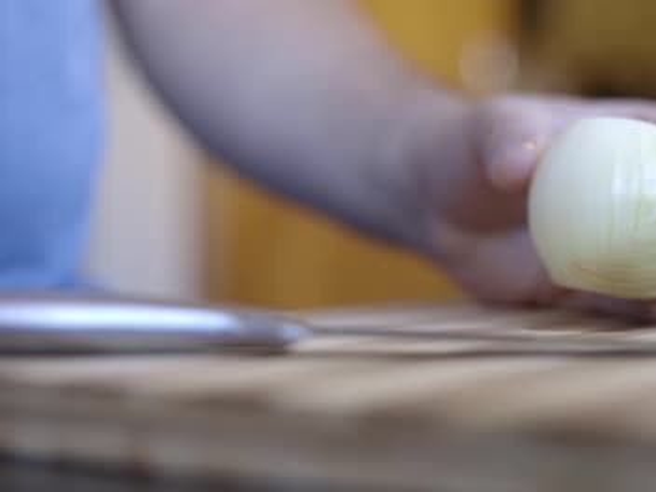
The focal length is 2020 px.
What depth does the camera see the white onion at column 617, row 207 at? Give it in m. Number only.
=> 0.788
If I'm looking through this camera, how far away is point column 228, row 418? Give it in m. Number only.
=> 0.618
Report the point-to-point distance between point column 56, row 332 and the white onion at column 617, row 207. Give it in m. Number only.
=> 0.228
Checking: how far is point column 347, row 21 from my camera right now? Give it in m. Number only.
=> 1.096
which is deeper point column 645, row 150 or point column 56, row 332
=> point column 645, row 150
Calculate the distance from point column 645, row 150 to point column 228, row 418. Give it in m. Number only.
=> 0.247
